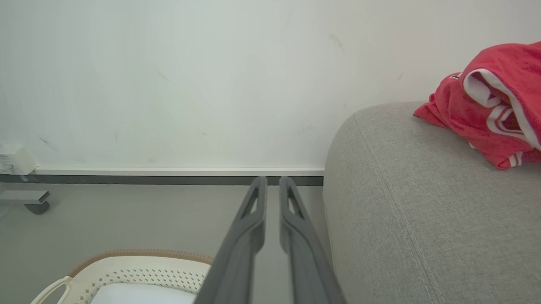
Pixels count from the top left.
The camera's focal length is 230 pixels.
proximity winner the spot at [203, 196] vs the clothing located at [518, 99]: the clothing located at [518, 99]
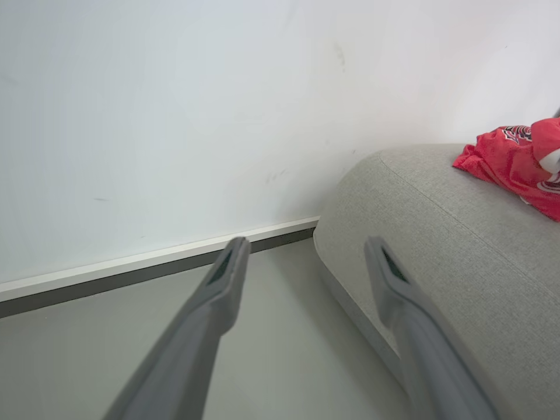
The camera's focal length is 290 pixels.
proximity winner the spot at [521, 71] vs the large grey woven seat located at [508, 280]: the large grey woven seat located at [508, 280]
